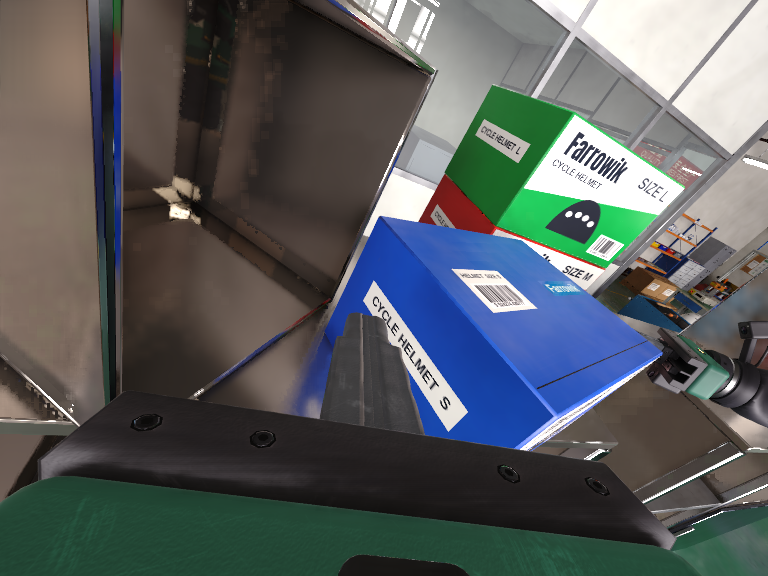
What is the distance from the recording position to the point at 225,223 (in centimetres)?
51.4

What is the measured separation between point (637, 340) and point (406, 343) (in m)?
0.293

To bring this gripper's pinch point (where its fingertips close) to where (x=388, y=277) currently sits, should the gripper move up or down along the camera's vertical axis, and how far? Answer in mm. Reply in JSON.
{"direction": "up", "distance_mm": 37}

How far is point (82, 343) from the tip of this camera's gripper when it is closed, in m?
0.159

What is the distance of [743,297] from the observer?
3.548ft

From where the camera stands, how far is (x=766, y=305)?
1.031 m

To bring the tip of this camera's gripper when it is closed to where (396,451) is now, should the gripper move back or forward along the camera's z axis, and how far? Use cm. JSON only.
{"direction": "back", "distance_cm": 11.7}

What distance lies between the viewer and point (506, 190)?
0.518 meters

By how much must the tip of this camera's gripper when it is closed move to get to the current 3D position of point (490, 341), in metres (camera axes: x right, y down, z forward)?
(0.091, 0.014, 0.058)

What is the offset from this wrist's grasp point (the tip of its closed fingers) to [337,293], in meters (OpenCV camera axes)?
(-0.061, -0.017, 0.328)

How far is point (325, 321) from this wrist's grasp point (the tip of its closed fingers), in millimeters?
276

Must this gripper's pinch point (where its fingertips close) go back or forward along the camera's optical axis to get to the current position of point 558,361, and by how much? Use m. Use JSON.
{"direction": "forward", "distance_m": 0.078}

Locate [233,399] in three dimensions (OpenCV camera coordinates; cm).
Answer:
(-14.4, 10.7, 31.1)

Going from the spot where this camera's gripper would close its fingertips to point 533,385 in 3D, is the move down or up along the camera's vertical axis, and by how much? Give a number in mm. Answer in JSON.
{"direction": "down", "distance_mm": 40}

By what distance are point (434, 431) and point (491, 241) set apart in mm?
271

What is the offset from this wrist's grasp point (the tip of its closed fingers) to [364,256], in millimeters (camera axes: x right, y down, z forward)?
(-10, -61, 178)

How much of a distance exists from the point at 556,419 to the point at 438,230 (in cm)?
23.9

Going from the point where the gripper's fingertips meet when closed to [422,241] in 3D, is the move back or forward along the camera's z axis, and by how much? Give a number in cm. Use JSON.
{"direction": "forward", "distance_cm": 15.3}

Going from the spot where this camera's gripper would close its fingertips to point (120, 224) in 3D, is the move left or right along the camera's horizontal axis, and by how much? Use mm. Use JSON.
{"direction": "left", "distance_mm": 100}

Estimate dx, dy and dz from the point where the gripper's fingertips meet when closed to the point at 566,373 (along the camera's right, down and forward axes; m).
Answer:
(0.153, 0.040, 0.068)
